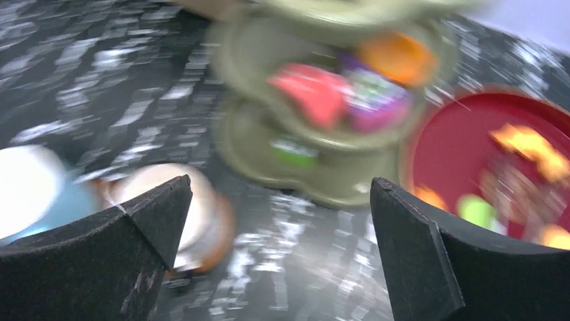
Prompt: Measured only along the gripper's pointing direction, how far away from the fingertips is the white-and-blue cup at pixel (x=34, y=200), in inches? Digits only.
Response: 2.2

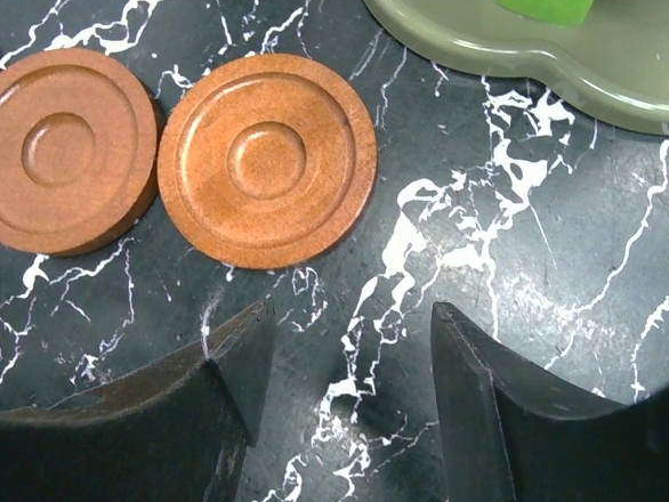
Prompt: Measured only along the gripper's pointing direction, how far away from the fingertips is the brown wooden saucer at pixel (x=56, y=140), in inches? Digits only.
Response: 5.1

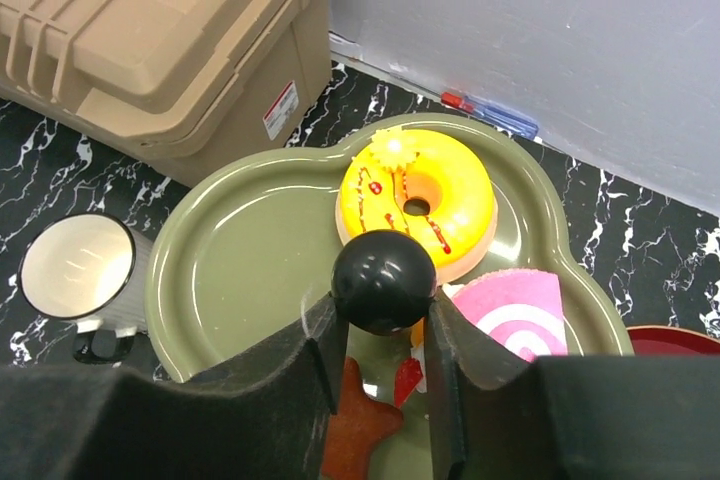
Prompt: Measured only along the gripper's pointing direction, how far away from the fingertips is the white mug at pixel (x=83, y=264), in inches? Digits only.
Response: 5.0

